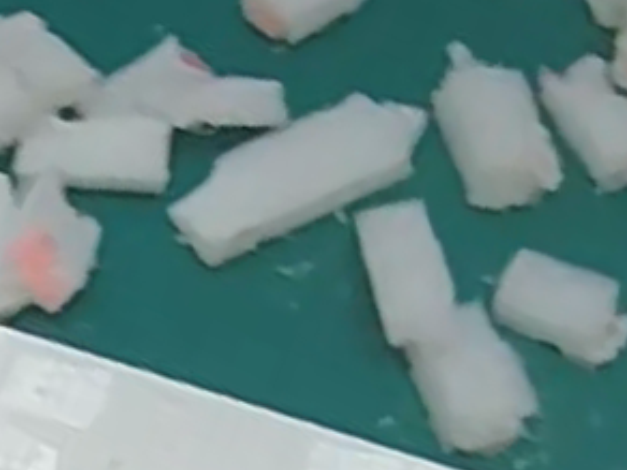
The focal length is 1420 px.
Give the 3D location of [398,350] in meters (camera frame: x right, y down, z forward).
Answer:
(0.029, 0.040, 0.492)

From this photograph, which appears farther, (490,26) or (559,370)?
(490,26)

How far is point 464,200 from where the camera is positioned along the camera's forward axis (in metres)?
0.543

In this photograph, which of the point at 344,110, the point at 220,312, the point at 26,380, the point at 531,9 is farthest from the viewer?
the point at 531,9

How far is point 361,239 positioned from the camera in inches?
19.69

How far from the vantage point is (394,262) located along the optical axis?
0.486 meters

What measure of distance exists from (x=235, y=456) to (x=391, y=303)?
0.073 metres

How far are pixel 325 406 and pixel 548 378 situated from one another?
81 mm

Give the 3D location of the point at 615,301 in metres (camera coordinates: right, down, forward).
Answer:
(0.107, 0.024, 0.510)

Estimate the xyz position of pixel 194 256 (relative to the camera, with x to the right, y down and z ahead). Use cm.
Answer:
(-4.3, 0.8, 50.9)

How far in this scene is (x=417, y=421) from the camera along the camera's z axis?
18.97 inches

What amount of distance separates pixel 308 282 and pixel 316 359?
0.031m

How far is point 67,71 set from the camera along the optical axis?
21.26 inches

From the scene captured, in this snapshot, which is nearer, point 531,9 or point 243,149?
point 243,149

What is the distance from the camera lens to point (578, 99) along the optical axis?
1.890 feet

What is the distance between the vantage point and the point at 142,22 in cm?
58.1

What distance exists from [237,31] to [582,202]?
6.19 inches

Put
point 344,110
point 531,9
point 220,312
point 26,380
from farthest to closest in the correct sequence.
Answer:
point 531,9 → point 344,110 → point 220,312 → point 26,380

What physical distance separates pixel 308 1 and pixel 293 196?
103mm

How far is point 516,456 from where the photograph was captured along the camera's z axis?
480 mm

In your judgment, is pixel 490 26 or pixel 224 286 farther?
pixel 490 26

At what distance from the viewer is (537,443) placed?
0.485 m

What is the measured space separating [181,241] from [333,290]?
5.8cm
